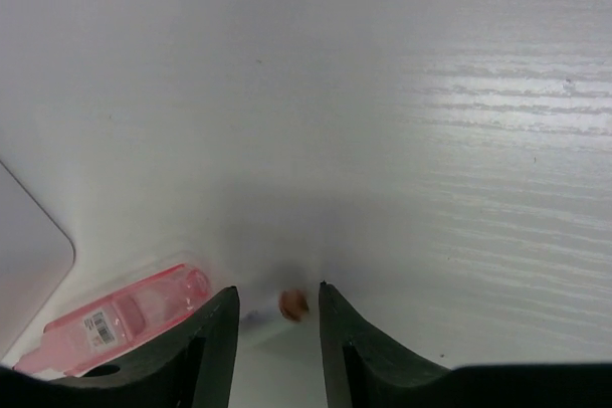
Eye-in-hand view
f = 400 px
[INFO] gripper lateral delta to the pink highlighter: Left: 82 millimeters
